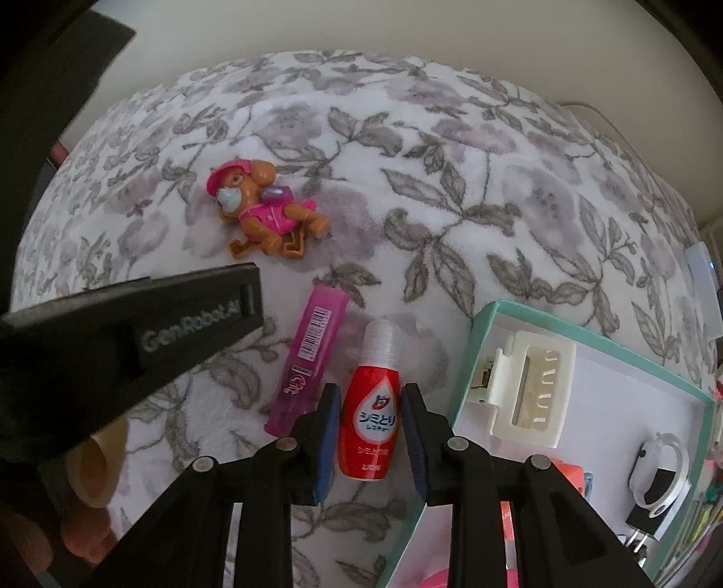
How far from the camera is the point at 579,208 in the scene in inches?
6.28

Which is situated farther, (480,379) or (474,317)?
(474,317)

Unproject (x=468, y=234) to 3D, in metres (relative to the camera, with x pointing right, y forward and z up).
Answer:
(0.058, 0.146, 0.048)

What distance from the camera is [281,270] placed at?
155mm

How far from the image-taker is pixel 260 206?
14.1 cm

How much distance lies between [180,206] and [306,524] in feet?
0.779

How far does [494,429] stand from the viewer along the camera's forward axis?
4.25 inches

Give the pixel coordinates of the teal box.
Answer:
[479,326]

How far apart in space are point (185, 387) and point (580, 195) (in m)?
0.321

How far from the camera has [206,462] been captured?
0.065 meters

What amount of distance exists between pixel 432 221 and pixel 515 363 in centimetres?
8.7

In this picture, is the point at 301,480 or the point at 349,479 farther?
the point at 349,479

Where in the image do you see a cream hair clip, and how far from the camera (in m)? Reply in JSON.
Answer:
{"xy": [529, 385], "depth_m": 0.108}

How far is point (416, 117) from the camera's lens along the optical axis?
185 mm

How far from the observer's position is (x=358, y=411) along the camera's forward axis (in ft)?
0.363

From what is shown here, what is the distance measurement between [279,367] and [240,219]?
8.7cm

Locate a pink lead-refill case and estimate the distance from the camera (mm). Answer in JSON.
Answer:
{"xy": [312, 353], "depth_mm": 132}

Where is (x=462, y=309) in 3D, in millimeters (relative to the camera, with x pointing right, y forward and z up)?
(52, 145, 5)

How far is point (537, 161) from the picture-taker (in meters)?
0.172

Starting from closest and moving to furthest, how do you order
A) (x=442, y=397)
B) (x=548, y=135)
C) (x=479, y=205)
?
1. (x=442, y=397)
2. (x=479, y=205)
3. (x=548, y=135)

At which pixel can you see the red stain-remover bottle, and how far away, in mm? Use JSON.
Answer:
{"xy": [371, 425], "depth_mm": 108}
